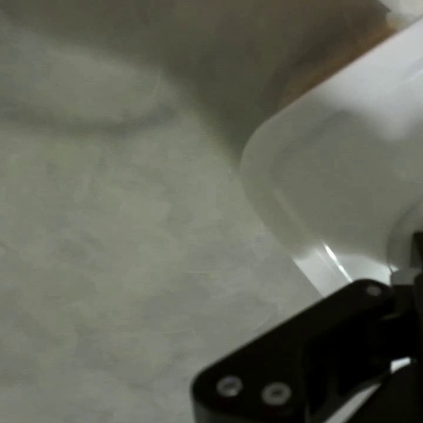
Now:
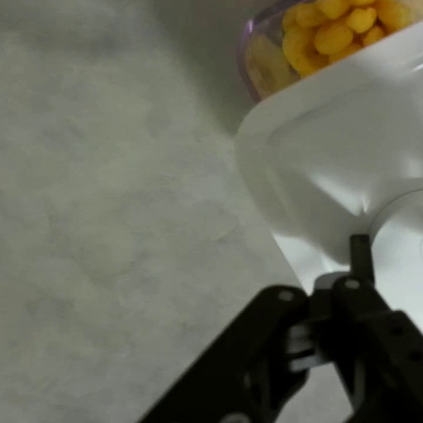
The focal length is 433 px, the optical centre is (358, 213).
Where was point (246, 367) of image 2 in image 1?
on the gripper
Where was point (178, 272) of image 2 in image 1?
hidden
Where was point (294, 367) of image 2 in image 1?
on the gripper
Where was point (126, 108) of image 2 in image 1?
[143, 212]
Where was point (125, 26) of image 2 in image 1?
[133, 130]
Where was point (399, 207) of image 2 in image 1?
moved
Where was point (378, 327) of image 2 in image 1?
on the gripper
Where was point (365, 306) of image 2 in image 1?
on the gripper
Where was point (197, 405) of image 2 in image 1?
on the gripper
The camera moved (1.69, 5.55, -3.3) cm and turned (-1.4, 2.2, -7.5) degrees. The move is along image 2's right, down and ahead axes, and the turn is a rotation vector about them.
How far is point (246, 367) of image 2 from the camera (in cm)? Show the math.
In image 1: it moves with the camera, so can't triangulate
Estimated depth ≈ 9.0 cm
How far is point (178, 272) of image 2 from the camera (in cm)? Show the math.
In image 1: hidden, so can't triangulate
Estimated depth ≈ 43.8 cm
